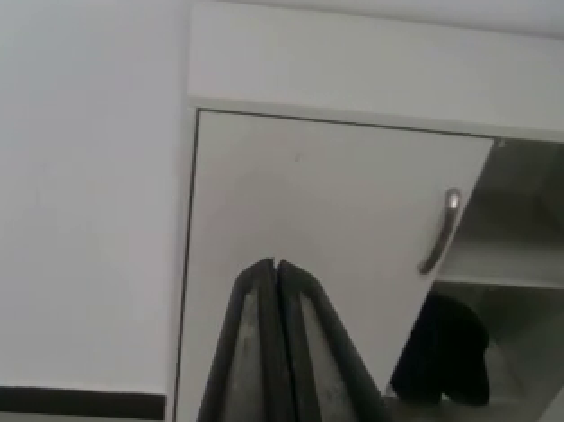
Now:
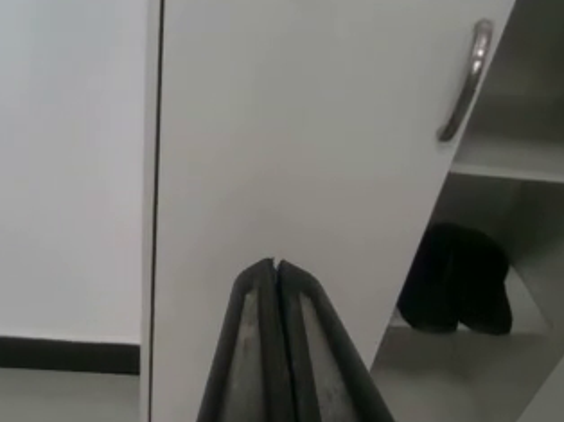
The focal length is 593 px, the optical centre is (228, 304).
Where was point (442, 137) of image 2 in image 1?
[423, 270]
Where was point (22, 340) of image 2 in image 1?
[49, 390]
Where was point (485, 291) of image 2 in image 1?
[468, 364]
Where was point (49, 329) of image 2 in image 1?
[74, 381]
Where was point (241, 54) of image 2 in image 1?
[257, 215]
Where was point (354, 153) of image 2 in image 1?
[350, 282]
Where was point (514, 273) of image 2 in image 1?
[494, 348]
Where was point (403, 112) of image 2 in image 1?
[390, 253]
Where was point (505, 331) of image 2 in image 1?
[484, 402]
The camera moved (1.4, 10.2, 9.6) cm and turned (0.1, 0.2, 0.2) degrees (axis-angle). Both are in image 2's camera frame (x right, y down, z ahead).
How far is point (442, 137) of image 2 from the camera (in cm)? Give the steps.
In image 1: (423, 270)
Lens distortion: small
With the camera's turn undone = (423, 270) rotated by (-0.1, -0.2, -0.2) degrees = (421, 270)
Parallax in y = 270 − 137 = 133 px
Pixels from centre = 270 − 304 = -34 px
Depth = (focal length × move down − pixels from centre × move ahead) / parallax = (593 × 10.2 − (-34) × 9.6) / 133 = (6048.6 − (-326.4)) / 133 = 6375 / 133 = 47.9 cm
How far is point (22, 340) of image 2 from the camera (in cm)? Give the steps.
In image 1: (49, 390)
Lens distortion: small
With the camera's turn undone = (49, 390) rotated by (-0.1, -0.2, -0.2) degrees = (47, 392)
Parallax in y = 392 − 340 = 52 px
Pixels from centre = 392 − 304 = 88 px
Depth = (focal length × move down − pixels from centre × move ahead) / parallax = (593 × 10.2 − 88 × 9.6) / 52 = (6048.6 − 844.8) / 52 = 5203.8 / 52 = 100.1 cm
